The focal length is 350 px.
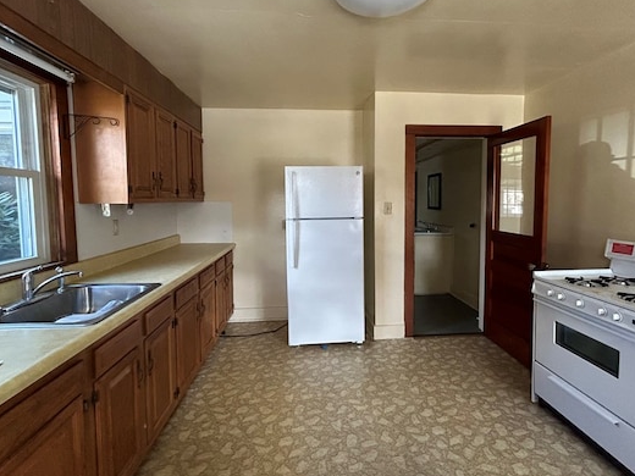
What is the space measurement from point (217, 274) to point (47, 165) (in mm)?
1569

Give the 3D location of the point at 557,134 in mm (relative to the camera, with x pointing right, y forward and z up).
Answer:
(1987, 2820, 857)

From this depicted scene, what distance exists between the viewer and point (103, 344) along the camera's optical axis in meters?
1.46

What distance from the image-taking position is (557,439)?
6.67 feet

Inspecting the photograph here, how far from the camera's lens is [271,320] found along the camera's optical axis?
4.05 meters

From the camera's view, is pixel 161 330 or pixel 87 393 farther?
pixel 161 330

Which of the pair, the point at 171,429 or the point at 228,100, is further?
the point at 228,100

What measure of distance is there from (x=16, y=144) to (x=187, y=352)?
5.09 feet

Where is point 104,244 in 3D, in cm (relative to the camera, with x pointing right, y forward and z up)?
(-146, 247, -4)

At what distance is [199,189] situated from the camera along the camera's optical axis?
3.65m

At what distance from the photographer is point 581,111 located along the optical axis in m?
2.57

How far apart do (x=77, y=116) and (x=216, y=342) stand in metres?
2.14

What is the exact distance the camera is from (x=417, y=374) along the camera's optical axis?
2.80 meters

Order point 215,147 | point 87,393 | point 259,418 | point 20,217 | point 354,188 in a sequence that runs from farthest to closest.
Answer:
point 215,147 → point 354,188 → point 259,418 → point 20,217 → point 87,393

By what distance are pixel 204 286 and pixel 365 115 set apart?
233cm

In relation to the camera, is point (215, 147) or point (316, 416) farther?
point (215, 147)

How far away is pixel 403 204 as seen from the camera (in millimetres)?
3330

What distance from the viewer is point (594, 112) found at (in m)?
2.46

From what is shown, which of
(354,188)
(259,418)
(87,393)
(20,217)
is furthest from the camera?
(354,188)

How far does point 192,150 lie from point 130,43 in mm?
1290

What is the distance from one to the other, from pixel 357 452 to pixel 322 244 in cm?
167

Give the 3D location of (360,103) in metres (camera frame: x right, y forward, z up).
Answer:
(0.45, 3.58, 1.41)

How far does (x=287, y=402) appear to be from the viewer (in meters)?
2.47
